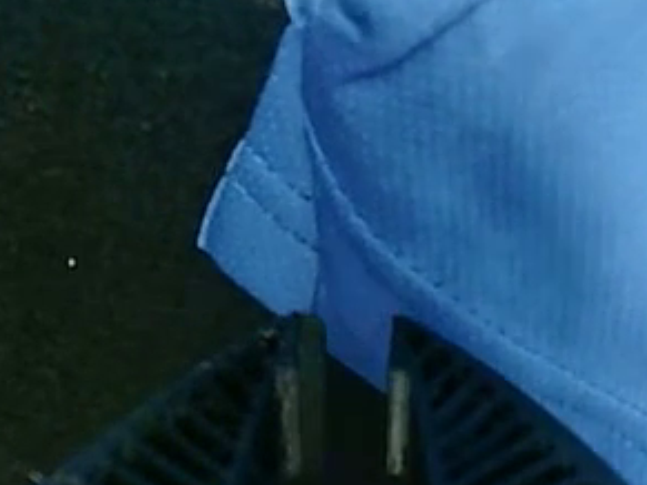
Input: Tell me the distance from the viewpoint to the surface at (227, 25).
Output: 133 millimetres
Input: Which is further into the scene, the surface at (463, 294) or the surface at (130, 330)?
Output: The surface at (130, 330)
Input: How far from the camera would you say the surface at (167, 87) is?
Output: 139 millimetres
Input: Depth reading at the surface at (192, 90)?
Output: 139 millimetres
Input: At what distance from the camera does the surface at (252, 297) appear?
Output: 157 millimetres
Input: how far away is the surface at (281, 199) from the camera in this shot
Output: 142 millimetres
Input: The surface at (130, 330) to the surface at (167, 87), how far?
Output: 45 millimetres
